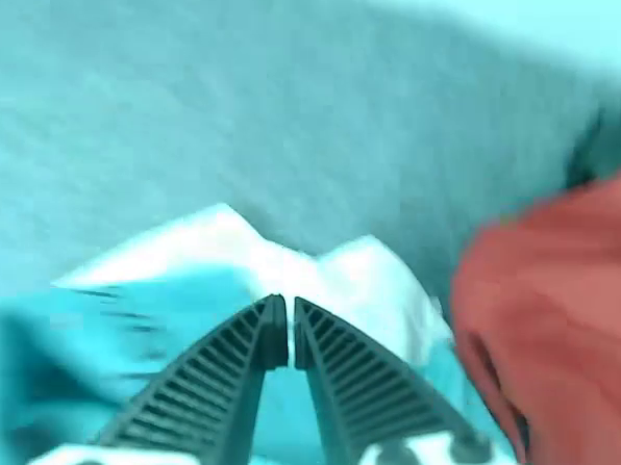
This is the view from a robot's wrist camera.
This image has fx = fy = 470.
I'd like to know the distance between pixel (334, 41) and pixel (340, 201). Use millimeters. Just the number. 106
In the actual world, pixel (213, 82) is how far from pixel (75, 93) in millimeters? Just the number. 82
Give the depth of pixel (75, 93) relative to the camera. Use millimeters. Just the number. 285
distance from camera to pixel (308, 249) in millimeters? Just the number. 268
Guess how far pixel (356, 319) is from the lens. Use millimeters. Just the number. 243
how far pixel (356, 319) from pixel (339, 143)
Use millimeters. Just the number. 108
does pixel (339, 143) sit further than 700 millimetres away from the lens no
For this image, determine the depth of pixel (340, 201). Use millimeters. Just the number. 275
